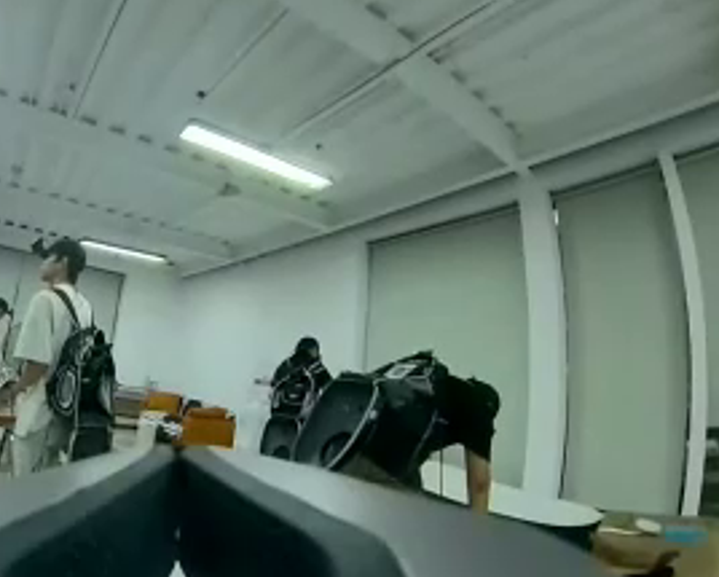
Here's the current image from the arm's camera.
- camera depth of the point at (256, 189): 376 cm
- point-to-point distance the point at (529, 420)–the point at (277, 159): 256 cm
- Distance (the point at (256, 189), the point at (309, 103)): 131 cm
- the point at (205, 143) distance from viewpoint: 242 cm
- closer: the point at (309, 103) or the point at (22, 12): the point at (22, 12)
